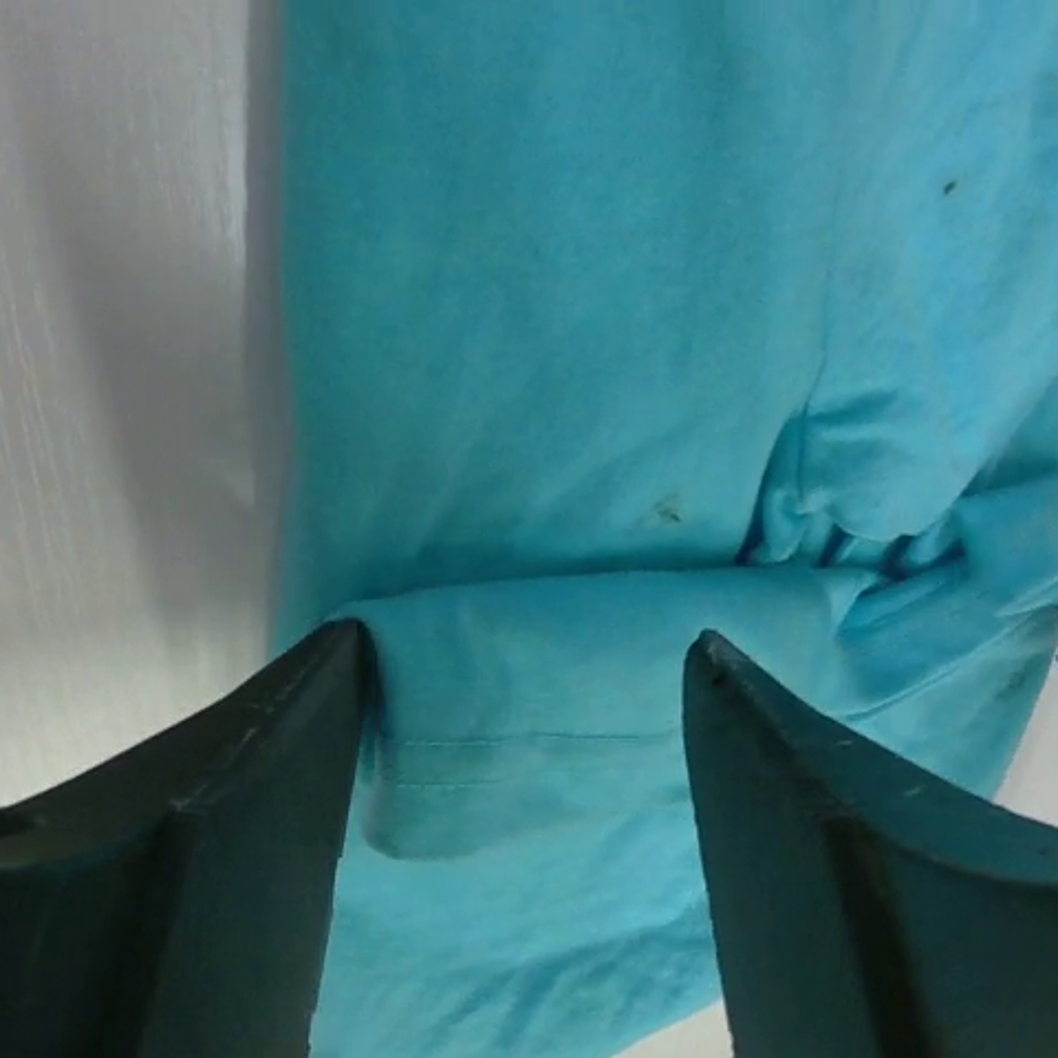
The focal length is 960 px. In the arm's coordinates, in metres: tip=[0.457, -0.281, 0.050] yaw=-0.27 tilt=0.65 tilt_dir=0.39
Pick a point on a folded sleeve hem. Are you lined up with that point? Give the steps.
Folded sleeve hem: at (536, 730)
Where the gripper would land, going straight down: (488, 627)
Offset right in the image ≈ 0.006 m
Offset up in the image ≈ -0.020 m
Image right, in the arm's axes = (cos(yaw), sin(yaw)) = (cos(-0.27), sin(-0.27)) = (0.964, -0.267)
Image up, in the arm's axes = (-sin(yaw), cos(yaw)) = (0.267, 0.964)
Move = offset right × image right + offset up × image up = 0.006 × (0.964, -0.267) + (-0.020) × (0.267, 0.964) = (0.000, -0.021) m
Target = tip + move = (0.457, -0.281) + (0.000, -0.021) = (0.457, -0.302) m
Length of the move = √(0.000² + (-0.021)²) = 0.021 m
Lined up (within 0.02 m)? 0.021 ≥ 0.02, so no
